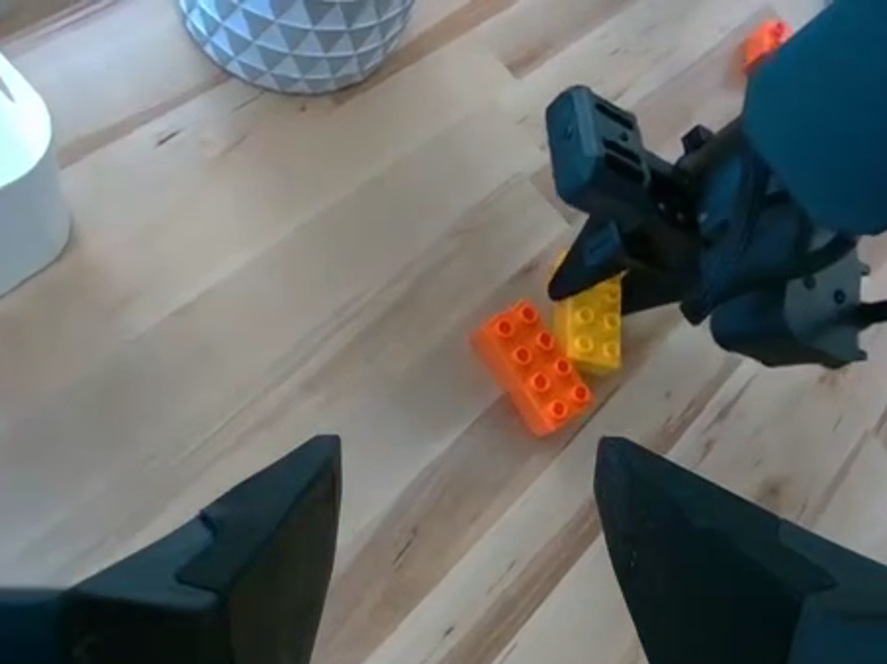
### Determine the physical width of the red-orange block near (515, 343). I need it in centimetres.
approx. 3.2 centimetres

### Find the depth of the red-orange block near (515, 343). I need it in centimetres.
approx. 32.4 centimetres

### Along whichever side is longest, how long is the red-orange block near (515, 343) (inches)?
approx. 2.5 inches

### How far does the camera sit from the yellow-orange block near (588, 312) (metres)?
approx. 0.327 metres

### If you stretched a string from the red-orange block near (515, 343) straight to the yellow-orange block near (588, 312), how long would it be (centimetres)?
approx. 4.1 centimetres

